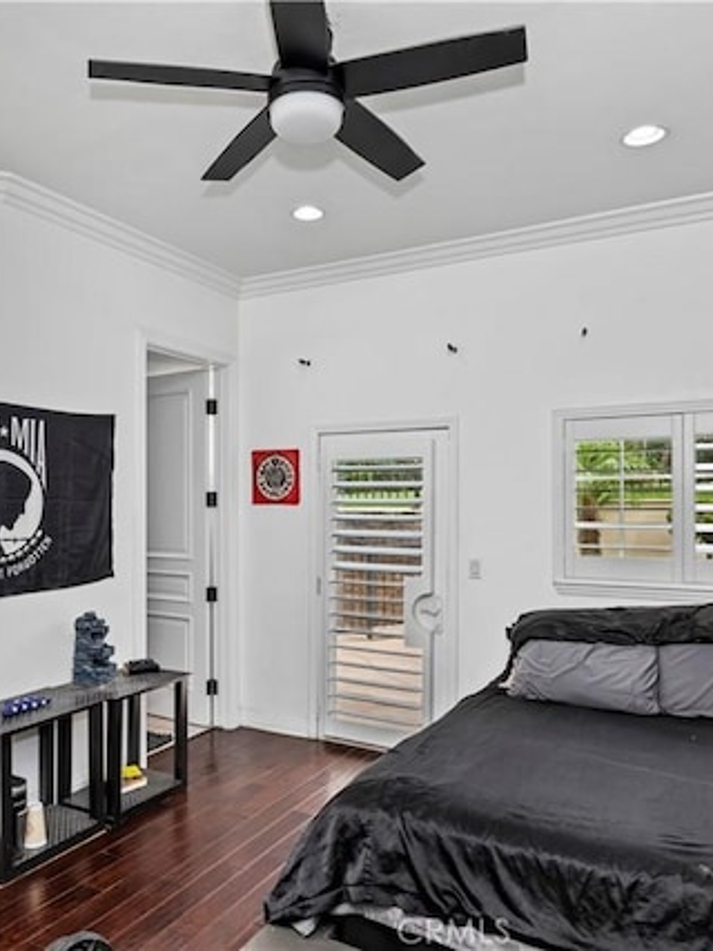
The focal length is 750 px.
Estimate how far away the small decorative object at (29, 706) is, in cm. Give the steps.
Edge pixels: (1, 713), (50, 698)
Actual size ≈ 22.4 cm
Size in pixels = √((50 - 1)² + (713 - 698)²) = 51 px
Distance from the camera = focal length × actual size / size in pixels = 750 × 22.4 / 51 = 329.4 cm
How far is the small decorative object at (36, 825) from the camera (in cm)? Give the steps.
Edge pixels: (35, 800), (35, 850)
Actual size ≈ 21.0 cm
Size in pixels = 850 - 800 = 50 px
Distance from the camera = focal length × actual size / size in pixels = 750 × 21.0 / 50 = 315.0 cm
